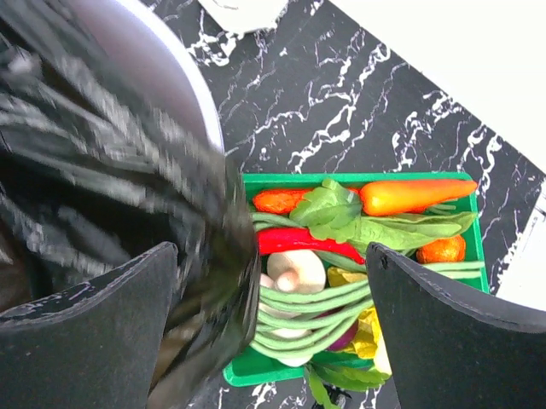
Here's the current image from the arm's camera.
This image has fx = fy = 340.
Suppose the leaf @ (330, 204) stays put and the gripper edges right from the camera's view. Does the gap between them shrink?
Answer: yes
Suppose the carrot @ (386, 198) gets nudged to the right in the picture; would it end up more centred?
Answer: no
